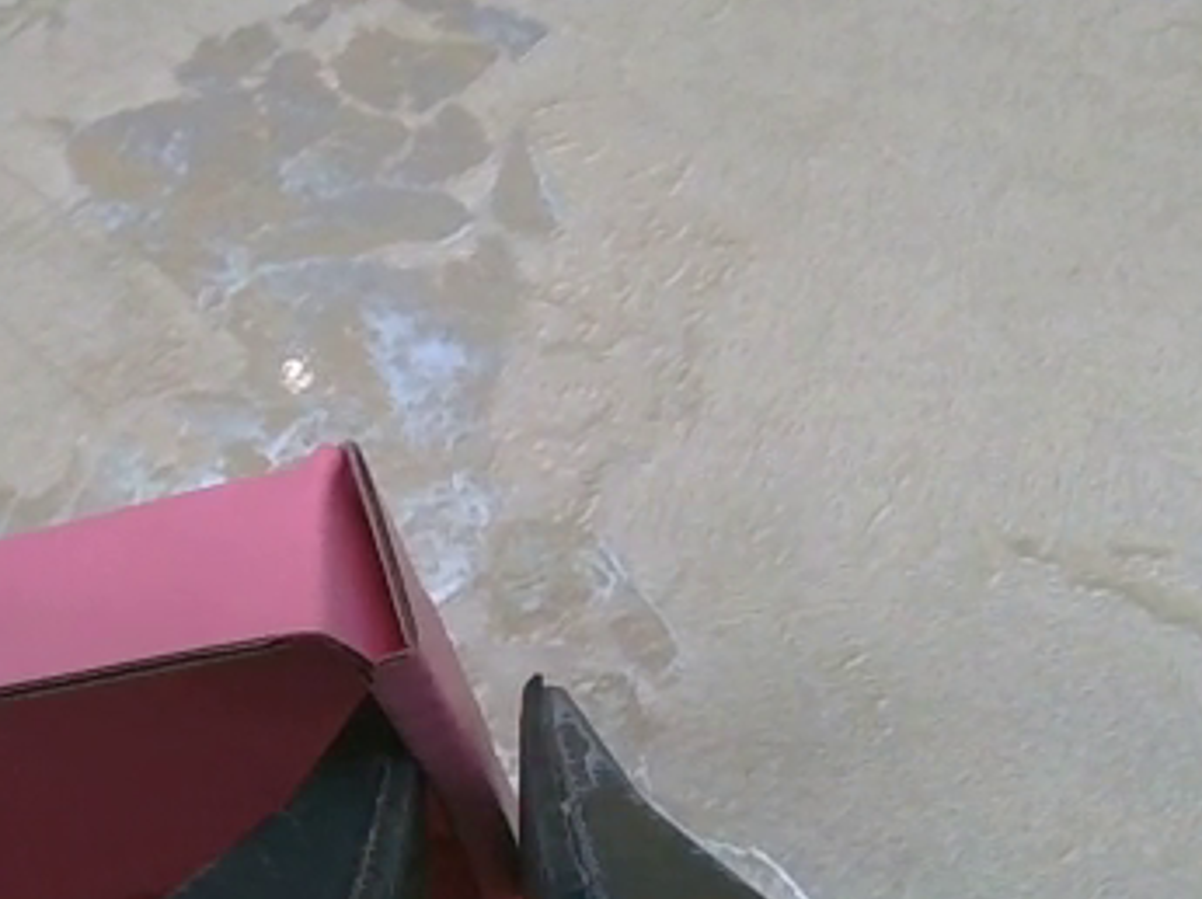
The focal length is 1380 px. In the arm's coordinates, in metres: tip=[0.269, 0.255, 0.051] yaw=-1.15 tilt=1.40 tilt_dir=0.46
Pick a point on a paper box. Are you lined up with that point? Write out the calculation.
Paper box: at (43, 639)
Going straight down, the gripper lands at: (474, 718)
Gap right in the image ≈ -0.026 m
Gap up in the image ≈ -0.009 m (measured in the arm's xy plane; from this camera angle, the point appears above the landing spot)
Image right, in the arm's axes = (cos(yaw), sin(yaw)) = (cos(-1.15), sin(-1.15)) = (0.408, -0.913)
Image up, in the arm's axes = (-sin(yaw), cos(yaw)) = (0.913, 0.408)
Move = gap right * image right + gap up * image up = -0.026 * (0.408, -0.913) + (-0.009) * (0.913, 0.408) = (-0.019, 0.020) m
Goal = tip + move = (0.269, 0.255) + (-0.019, 0.020) = (0.250, 0.275) m
Length of the move = sqrt((-0.019)^2 + 0.020^2) = 0.028 m
Lined up (within 0.02 m)? 0.028 >= 0.02, so no
